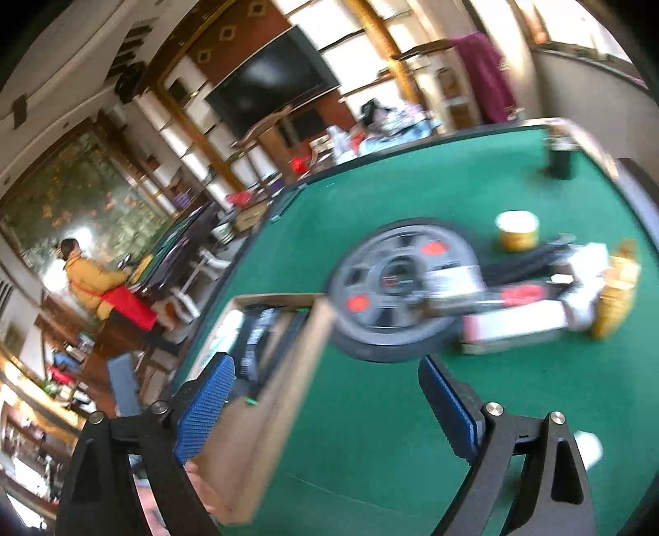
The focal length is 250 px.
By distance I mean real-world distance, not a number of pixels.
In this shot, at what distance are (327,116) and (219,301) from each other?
2098mm

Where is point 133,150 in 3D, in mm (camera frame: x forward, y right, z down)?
(2375, -2655, -1864)

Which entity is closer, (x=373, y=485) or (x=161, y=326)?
(x=373, y=485)

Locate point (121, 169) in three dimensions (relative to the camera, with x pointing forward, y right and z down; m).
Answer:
(2.252, -2.674, -1.519)

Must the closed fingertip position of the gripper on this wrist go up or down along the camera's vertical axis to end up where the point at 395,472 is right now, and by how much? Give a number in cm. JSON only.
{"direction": "down", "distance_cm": 12.8}

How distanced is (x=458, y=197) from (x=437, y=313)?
0.214m

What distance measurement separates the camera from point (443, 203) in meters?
0.355

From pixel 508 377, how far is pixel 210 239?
10.740ft

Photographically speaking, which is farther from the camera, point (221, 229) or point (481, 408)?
point (221, 229)

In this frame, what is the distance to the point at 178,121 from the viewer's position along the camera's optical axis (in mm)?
2087

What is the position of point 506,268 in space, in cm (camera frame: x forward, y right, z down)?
(23.1, 20.3, -1.9)

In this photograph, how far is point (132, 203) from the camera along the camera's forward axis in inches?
95.53

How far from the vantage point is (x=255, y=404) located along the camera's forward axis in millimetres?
295

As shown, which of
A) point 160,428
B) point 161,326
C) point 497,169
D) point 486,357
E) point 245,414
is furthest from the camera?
point 161,326

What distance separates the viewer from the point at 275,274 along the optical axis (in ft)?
1.566

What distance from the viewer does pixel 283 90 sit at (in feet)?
5.531

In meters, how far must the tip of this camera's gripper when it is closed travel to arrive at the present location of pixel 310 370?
0.170

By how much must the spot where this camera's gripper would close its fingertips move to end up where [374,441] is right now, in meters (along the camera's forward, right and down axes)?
(0.073, 0.045, 0.110)

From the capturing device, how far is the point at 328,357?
0.294 m

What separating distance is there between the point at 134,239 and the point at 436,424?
11.285ft

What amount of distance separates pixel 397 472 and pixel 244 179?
3.160 meters

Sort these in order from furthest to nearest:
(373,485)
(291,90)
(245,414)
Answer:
(291,90) → (245,414) → (373,485)

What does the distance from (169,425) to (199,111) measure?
10.215 ft

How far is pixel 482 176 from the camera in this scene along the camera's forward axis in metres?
0.343

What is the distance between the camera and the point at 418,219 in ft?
1.191

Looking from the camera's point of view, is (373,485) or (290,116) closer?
(373,485)

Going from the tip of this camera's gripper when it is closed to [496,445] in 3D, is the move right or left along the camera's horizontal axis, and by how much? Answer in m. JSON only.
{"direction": "right", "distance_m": 0.047}
